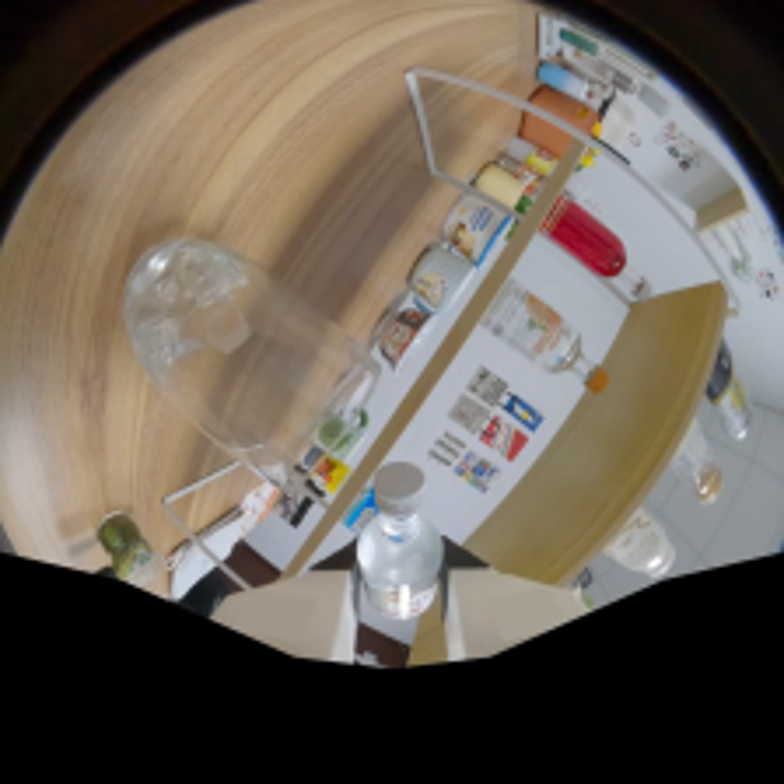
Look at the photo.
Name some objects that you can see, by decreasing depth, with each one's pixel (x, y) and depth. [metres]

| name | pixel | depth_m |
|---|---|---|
| red bottle | [568, 222] | 0.157 |
| clear plastic container | [218, 337] | 0.086 |

